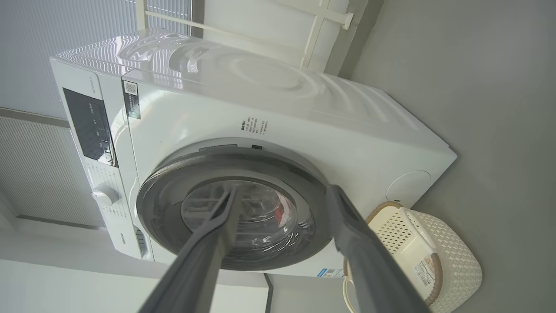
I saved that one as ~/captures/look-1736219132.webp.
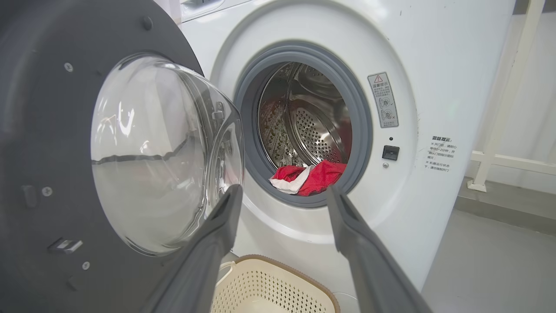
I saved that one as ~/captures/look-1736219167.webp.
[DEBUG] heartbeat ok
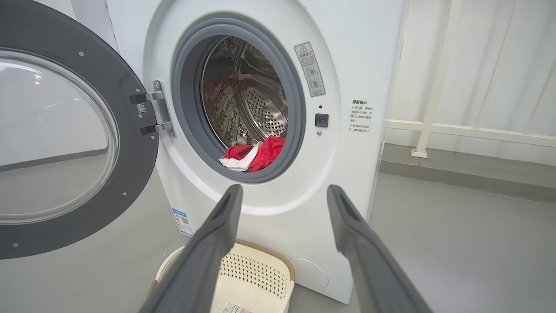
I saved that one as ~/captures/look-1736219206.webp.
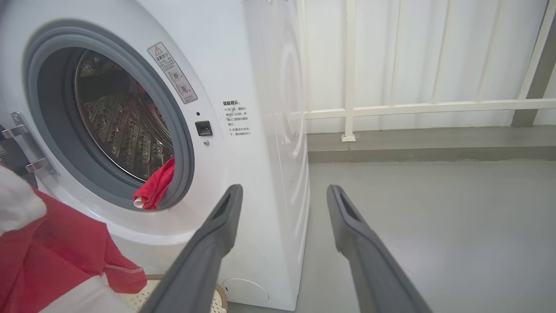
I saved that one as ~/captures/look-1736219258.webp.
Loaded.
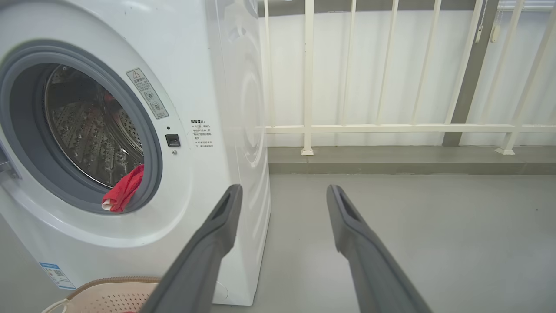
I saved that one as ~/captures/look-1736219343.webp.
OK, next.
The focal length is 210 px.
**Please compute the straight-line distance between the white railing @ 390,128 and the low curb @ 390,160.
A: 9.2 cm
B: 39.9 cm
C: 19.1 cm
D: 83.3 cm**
C

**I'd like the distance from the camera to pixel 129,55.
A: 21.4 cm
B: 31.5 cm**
B

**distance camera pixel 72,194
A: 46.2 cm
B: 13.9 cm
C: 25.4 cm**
A

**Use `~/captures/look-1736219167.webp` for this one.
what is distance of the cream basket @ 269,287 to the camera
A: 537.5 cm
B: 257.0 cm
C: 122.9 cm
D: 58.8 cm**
D

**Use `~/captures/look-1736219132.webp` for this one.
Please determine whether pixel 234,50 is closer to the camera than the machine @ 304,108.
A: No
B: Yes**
A

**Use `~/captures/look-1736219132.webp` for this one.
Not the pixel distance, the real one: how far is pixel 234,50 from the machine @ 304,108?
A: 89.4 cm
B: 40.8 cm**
B

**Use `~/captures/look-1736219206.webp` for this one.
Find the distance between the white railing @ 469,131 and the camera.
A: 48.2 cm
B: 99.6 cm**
B

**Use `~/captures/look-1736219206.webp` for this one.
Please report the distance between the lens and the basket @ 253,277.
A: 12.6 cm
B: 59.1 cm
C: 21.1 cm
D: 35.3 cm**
B

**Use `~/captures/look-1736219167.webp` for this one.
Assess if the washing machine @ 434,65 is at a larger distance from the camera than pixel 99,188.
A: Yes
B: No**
A

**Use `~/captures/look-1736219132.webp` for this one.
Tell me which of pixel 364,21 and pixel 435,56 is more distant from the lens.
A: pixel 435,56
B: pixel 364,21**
B

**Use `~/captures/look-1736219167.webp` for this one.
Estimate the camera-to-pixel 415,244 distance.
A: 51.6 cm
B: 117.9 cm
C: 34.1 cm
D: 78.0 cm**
C

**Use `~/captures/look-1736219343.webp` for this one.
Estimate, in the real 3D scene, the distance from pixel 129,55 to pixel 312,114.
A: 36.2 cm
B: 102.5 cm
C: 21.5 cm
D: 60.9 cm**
B

